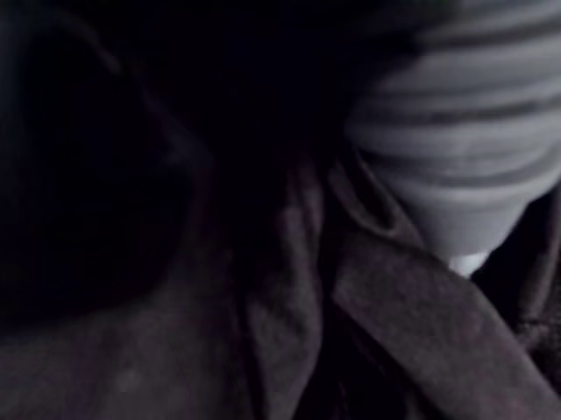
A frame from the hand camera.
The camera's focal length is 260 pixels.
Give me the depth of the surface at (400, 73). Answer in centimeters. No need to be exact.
around 5 cm

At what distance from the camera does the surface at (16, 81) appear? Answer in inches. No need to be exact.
around 3 in

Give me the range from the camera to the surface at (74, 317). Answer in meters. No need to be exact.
around 0.06 m

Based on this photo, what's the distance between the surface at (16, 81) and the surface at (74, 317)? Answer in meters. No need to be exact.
around 0.07 m

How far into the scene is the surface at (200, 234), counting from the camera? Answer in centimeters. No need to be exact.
around 7 cm

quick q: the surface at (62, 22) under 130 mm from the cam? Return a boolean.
true

